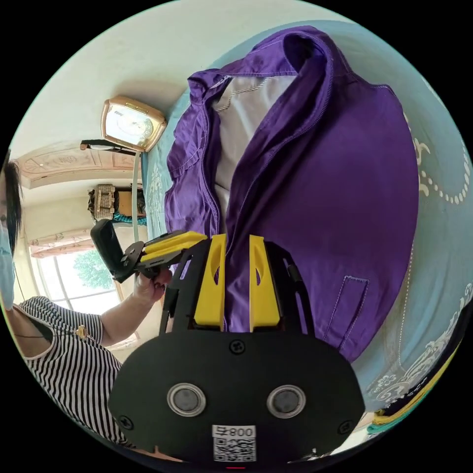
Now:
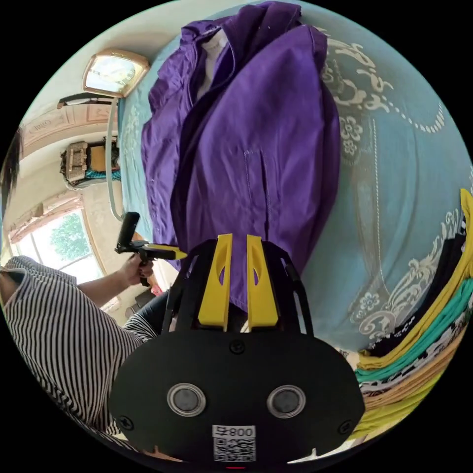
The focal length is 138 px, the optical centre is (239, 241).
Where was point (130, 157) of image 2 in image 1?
[156, 218]
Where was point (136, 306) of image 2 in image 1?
hidden
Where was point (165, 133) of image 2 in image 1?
[188, 211]
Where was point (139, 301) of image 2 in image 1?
hidden
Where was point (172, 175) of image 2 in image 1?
hidden
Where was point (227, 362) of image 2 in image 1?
on the gripper
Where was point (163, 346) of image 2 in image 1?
on the gripper
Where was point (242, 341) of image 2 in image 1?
on the gripper
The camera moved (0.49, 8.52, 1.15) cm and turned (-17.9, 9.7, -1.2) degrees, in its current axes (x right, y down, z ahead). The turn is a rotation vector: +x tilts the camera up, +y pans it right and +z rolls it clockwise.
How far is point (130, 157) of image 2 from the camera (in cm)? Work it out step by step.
In image 1: (156, 218)
Lens distortion: too large to triangulate
Estimated depth ≈ 41.1 cm
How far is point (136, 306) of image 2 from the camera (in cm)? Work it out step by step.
In image 1: hidden, so can't triangulate
Estimated depth ≈ 219.1 cm
